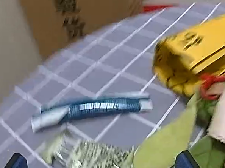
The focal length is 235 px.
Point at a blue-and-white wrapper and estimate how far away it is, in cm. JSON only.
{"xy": [93, 108], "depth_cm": 19.6}
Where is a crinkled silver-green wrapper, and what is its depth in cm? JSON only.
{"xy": [88, 158], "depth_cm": 17.1}
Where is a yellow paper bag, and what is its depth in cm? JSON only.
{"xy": [199, 50], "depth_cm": 17.1}
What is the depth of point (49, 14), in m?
0.927
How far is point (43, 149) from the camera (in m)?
0.187
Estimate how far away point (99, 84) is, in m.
0.232
